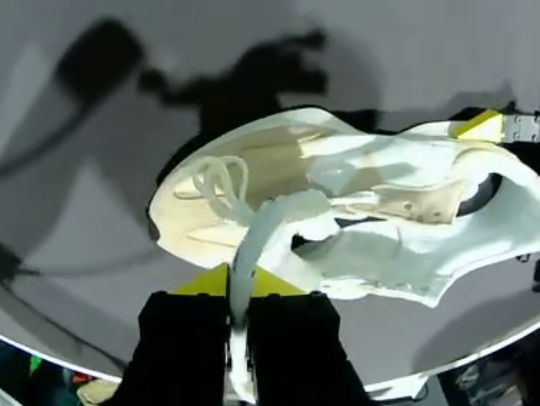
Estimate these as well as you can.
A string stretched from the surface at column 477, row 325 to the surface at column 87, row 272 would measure 0.517 m.
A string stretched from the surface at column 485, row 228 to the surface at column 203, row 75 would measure 0.245 m.
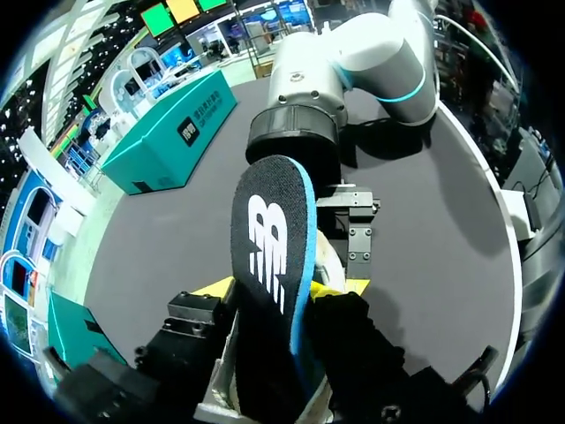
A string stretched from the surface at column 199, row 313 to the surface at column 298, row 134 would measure 0.107 m.
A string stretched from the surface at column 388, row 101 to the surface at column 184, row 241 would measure 0.368 m.
